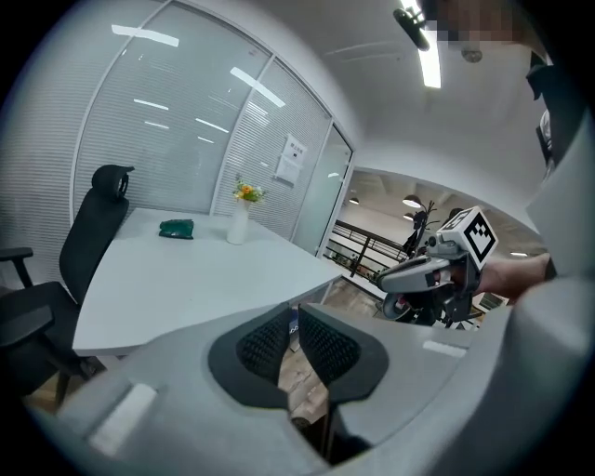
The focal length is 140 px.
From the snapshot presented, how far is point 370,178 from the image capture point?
3.40 metres

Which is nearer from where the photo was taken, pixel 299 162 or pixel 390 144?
pixel 299 162

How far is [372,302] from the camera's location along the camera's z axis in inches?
76.71

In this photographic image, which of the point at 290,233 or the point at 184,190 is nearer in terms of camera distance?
the point at 184,190

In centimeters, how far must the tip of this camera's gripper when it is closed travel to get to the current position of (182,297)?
35.3

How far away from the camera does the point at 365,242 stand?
2414 mm

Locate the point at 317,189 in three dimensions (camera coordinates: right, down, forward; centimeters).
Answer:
(31.9, -70.5, 205.1)

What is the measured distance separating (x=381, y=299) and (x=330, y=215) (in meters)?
1.77

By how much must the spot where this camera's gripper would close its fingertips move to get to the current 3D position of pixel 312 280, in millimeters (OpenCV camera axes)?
(65, 147, 492)

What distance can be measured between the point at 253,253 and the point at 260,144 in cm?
104.5

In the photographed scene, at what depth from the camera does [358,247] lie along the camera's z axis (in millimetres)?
2604

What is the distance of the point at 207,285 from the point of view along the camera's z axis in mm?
355

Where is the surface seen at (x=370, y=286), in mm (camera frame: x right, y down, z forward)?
(1369, 954, 2327)

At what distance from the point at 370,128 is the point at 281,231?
285.6 cm

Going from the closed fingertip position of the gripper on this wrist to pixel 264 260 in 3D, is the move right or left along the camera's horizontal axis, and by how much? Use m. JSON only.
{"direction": "left", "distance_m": 0.158}

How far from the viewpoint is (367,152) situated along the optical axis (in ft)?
7.72

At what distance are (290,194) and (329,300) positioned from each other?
1459mm

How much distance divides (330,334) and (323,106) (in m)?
2.21

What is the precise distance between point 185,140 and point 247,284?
106.4cm

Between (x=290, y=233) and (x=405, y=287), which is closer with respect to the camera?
(x=405, y=287)

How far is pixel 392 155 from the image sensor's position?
203.0 centimetres

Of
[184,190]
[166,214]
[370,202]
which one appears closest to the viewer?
[166,214]

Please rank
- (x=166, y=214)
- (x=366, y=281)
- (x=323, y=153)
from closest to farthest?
1. (x=166, y=214)
2. (x=323, y=153)
3. (x=366, y=281)

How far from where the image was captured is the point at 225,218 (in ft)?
3.69

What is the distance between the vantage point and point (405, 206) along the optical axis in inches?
120.78

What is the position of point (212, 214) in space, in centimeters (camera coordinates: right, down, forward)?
(-70.1, -17.7, 105.8)

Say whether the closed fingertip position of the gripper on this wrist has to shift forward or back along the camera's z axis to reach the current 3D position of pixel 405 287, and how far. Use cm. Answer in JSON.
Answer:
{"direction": "forward", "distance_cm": 3.6}
